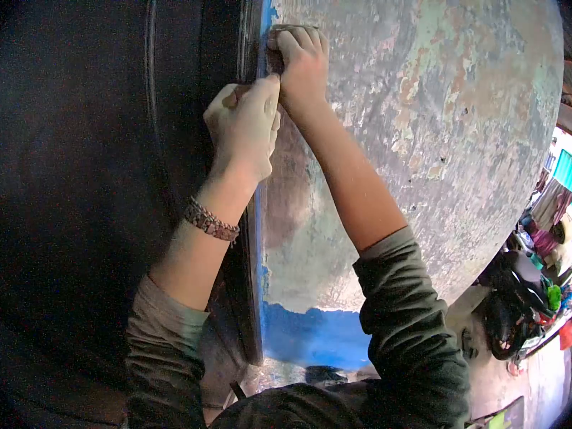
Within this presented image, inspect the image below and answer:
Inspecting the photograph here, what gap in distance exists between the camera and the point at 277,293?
63.8 cm

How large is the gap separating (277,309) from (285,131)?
59.1cm

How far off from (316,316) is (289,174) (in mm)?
515

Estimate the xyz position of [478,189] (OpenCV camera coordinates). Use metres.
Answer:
(0.362, -0.044, 0.295)

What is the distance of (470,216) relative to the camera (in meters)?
0.33

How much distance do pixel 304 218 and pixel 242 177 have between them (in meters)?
0.27

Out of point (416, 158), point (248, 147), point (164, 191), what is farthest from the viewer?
point (416, 158)

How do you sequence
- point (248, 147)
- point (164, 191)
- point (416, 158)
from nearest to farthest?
point (248, 147) → point (164, 191) → point (416, 158)

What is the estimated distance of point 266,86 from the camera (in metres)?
0.18

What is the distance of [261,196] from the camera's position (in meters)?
0.43

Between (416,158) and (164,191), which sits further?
(416,158)

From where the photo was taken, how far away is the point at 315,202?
414 mm

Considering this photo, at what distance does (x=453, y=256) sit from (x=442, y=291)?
142 millimetres

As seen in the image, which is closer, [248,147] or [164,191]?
[248,147]

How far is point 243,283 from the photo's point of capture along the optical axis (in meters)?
0.52

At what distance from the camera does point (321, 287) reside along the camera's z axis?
57.0 centimetres

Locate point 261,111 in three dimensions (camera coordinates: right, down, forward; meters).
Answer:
(-0.022, -0.091, 0.180)

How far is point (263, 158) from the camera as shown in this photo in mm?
196

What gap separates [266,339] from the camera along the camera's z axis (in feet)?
3.15

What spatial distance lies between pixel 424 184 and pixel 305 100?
0.835 feet

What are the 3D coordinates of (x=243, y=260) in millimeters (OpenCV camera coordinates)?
(-94, 102, 474)

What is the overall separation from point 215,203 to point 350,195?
151 millimetres
